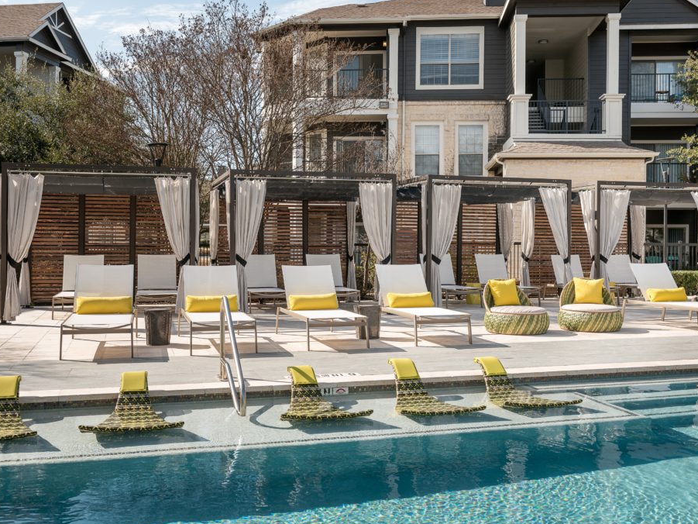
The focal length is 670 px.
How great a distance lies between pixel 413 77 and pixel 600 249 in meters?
9.90

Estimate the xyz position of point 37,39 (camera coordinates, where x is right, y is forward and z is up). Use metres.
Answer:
(-10.69, 23.31, 7.64)

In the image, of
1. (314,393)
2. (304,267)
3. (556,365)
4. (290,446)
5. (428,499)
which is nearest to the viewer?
(428,499)

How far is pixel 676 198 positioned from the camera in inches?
596

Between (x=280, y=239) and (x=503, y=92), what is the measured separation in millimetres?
9822

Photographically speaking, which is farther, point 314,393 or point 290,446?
point 314,393

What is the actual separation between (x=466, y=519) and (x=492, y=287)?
669cm

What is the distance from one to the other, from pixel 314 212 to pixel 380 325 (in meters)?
5.54

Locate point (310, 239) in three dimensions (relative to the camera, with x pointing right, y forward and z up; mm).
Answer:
(-896, 15634, 529)

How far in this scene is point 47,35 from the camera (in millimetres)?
24141

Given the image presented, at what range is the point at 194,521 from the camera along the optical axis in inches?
152

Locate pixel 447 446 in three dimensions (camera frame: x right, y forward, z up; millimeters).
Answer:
(753, 5148, -1407)

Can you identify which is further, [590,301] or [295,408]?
[590,301]

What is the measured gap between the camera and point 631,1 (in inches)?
867

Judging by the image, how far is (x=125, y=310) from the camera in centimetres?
870

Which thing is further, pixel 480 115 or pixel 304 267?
pixel 480 115

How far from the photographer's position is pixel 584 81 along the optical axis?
2124cm

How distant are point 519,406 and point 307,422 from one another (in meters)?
1.90

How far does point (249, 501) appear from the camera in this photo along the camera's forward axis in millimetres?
4153

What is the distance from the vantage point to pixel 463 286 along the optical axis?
1452 centimetres

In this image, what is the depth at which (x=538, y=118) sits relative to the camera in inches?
848

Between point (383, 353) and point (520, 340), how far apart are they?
90.1 inches

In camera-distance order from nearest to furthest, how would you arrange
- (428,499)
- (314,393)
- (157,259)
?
(428,499), (314,393), (157,259)
